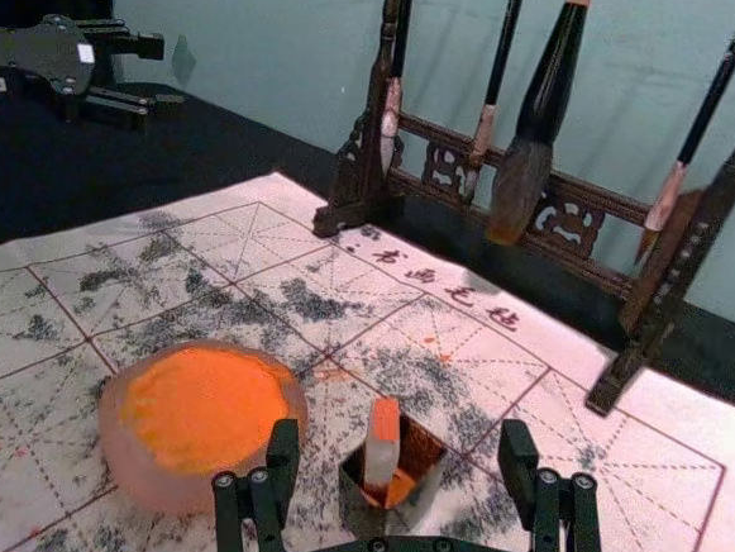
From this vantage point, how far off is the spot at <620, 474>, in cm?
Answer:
24.6 cm
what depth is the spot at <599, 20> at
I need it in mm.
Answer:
374 mm
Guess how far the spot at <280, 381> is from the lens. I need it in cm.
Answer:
25.5 cm
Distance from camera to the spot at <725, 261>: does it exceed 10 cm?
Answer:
yes
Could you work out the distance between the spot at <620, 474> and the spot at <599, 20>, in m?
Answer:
0.325 m
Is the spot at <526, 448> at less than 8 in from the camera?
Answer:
yes
